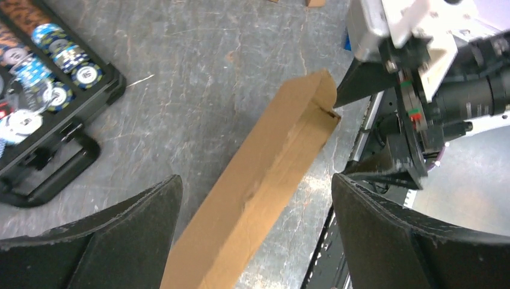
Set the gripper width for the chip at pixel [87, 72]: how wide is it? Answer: about 41 mm
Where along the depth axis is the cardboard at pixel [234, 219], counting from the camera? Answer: about 235 mm
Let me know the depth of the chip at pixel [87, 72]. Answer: about 379 mm
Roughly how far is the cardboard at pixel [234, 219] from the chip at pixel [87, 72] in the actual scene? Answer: about 322 mm
